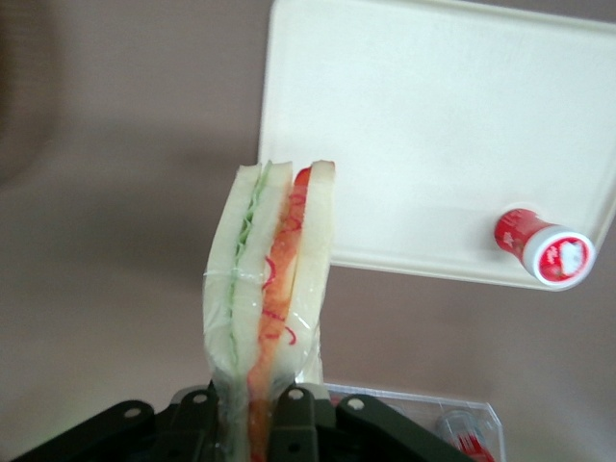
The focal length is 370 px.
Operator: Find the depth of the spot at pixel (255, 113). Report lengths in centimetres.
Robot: The depth is 37.2 cm.
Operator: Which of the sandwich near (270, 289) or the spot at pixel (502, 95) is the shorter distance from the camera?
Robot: The sandwich near (270, 289) is closer to the camera.
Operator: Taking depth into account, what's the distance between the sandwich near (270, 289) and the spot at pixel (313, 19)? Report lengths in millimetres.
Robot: Approximately 300 mm.
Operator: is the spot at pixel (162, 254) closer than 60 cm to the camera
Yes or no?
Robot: yes
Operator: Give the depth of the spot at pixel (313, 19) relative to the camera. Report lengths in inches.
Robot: Approximately 13.4 in.
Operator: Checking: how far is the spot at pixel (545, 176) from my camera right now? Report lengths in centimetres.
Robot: Approximately 38.9 cm.
